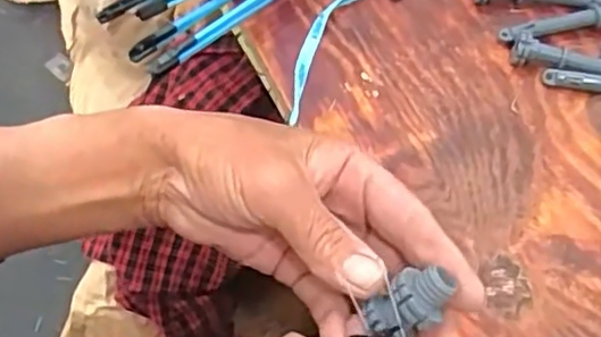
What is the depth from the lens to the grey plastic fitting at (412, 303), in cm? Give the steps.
Edge pixels: (364, 318), (455, 281)
True span parallel to the image plane ~ 3.8 cm
Span in the image = sqrt((455 - 364)**2 + (318 - 281)**2) = 98 px
Focal length ~ 710 px
Distance from the camera = focal length * true span / span in the image = 710 * 3.8 / 98 = 27.5 cm
